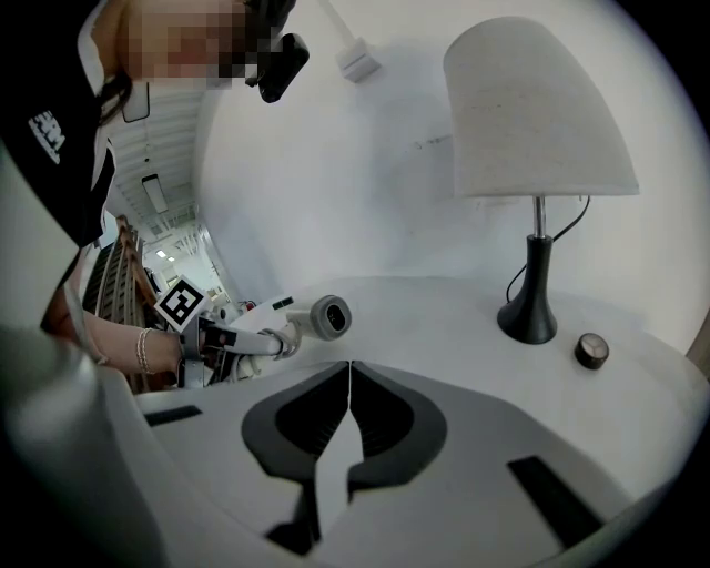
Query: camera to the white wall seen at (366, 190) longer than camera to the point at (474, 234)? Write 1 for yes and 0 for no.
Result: 1
